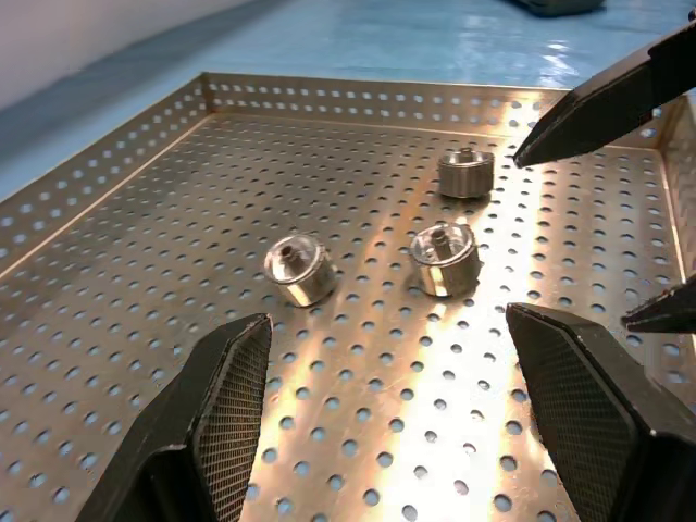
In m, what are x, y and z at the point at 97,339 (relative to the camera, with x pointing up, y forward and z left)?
(-0.042, 0.238, 0.141)

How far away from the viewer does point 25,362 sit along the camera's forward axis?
23.2 cm

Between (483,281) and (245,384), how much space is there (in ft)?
0.582

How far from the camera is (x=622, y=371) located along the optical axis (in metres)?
0.068

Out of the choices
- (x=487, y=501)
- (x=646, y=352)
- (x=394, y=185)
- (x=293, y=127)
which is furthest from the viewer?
(x=293, y=127)

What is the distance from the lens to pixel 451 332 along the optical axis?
0.699ft

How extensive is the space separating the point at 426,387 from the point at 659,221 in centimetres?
18.1

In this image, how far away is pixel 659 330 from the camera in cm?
12.6

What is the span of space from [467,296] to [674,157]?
0.175 m

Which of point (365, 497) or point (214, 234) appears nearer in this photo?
point (365, 497)

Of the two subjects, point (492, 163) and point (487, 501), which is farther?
point (492, 163)

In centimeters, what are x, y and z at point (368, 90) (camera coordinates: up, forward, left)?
(14.8, 36.4, -1.7)

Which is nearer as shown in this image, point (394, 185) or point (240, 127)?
point (394, 185)

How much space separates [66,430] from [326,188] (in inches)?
8.37

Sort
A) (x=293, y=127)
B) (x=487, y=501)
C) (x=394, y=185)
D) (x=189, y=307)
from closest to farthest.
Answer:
(x=487, y=501), (x=189, y=307), (x=394, y=185), (x=293, y=127)

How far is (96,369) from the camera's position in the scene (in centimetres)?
22.4

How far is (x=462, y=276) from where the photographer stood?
0.223 metres

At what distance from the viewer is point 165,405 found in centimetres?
6.8

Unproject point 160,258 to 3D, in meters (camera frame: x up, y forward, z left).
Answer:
(0.004, 0.283, 0.125)

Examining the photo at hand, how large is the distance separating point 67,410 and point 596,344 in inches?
9.20

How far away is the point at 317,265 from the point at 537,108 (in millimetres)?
220

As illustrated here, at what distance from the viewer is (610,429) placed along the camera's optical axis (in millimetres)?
64

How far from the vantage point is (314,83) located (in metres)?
0.382
